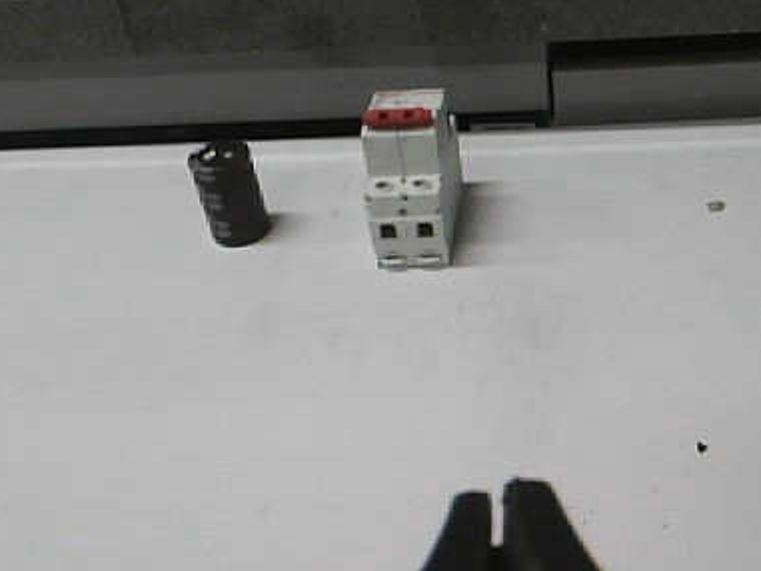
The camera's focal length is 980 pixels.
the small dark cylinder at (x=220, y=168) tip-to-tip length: 5 cm
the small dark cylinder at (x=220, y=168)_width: 3 cm
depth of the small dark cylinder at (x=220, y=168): 47 cm
